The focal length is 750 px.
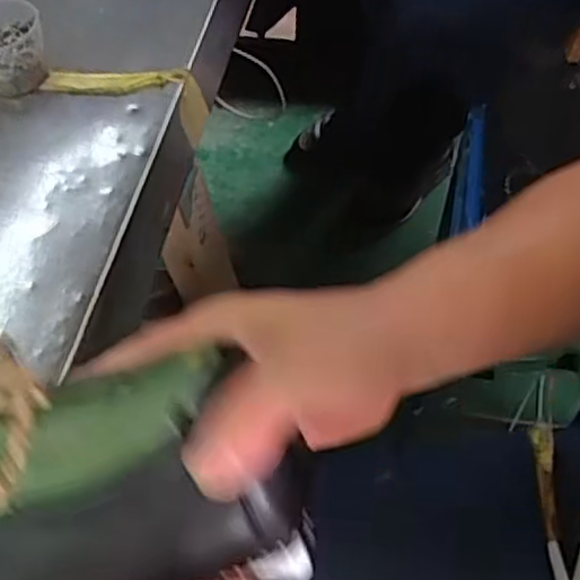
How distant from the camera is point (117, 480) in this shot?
29.1cm

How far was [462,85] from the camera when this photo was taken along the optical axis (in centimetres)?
114.6

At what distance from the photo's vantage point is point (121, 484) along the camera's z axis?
0.29 m

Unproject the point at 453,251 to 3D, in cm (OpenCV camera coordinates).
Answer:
(8.0, -1.9, 36.5)

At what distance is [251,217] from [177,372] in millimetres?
1071

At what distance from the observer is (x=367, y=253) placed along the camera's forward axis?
1.30 meters

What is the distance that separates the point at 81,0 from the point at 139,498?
1.566ft

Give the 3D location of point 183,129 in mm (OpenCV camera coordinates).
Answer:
(-79, -120, 556)

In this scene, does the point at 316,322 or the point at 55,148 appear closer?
the point at 316,322

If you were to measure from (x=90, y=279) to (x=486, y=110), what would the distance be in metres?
0.47

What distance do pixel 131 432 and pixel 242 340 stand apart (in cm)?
5.4

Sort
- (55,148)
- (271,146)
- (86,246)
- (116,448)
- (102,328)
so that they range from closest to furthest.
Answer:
(116,448)
(86,246)
(55,148)
(102,328)
(271,146)

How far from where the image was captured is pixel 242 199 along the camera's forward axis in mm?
1386

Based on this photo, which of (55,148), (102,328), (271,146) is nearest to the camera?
(55,148)

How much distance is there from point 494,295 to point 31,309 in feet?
0.93

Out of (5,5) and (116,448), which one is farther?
(5,5)

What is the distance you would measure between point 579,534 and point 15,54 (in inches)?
20.07

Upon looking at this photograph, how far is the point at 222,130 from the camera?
1.48 m

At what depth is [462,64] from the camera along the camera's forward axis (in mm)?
1103

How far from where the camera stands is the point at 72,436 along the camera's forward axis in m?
0.29

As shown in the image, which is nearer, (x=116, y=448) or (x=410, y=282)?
(x=116, y=448)

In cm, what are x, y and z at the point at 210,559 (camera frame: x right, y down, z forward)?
(-3.0, 10.1, 29.4)

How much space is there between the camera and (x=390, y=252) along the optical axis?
131.0 centimetres
